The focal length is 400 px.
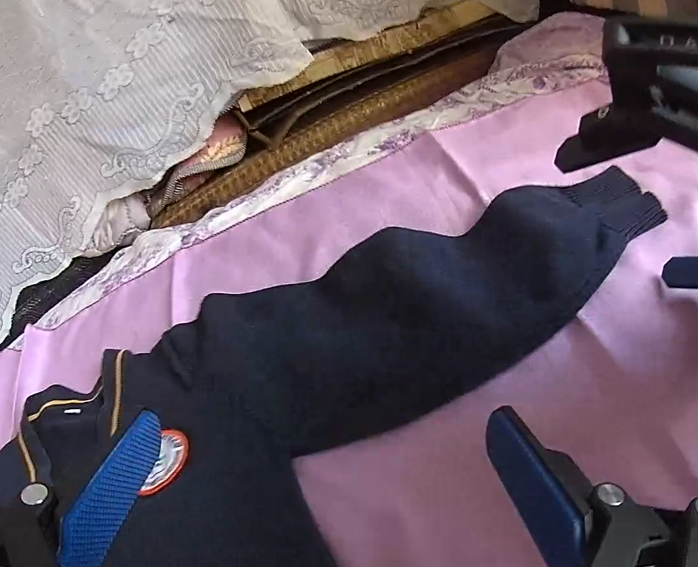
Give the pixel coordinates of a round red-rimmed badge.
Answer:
[168, 458]

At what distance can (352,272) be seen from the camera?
0.254m

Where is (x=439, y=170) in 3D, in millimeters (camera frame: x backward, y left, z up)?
(-297, -72, 89)

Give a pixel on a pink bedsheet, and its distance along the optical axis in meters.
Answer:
(455, 522), 0.135 meters

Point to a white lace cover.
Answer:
(4,136)

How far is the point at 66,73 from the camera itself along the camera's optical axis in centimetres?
35.2

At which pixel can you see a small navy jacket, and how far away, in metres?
(301, 366), 0.229 metres

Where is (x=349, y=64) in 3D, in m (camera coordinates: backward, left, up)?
(-0.478, -0.005, 0.295)

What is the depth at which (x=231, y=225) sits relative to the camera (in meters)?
0.357

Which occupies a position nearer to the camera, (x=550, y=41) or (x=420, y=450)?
(x=420, y=450)

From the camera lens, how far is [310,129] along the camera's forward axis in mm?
498

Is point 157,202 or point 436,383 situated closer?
point 436,383

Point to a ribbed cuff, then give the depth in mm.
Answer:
(616, 200), 221 mm

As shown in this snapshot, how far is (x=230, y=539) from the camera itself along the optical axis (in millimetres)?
152

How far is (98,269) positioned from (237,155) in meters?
0.271

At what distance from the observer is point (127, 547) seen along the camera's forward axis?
150mm

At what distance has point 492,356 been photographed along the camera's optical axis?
18.6 cm

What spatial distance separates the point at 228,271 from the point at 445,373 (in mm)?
205

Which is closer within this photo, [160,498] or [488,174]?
[160,498]

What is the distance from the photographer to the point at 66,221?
450 mm

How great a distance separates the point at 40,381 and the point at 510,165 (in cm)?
50.3

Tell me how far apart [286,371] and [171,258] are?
197 millimetres
